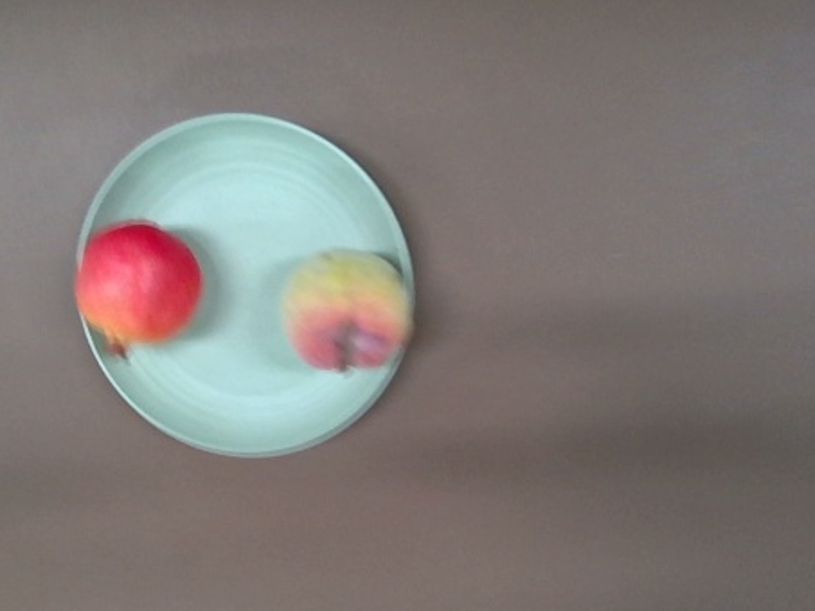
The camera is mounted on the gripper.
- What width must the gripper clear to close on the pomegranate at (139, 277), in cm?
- Approximately 7.9 centimetres.
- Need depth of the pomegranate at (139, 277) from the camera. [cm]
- Approximately 42.5 centimetres.
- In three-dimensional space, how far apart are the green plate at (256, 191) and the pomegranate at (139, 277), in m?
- Approximately 0.102 metres.
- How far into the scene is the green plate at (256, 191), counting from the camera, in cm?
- Approximately 46.6 centimetres.
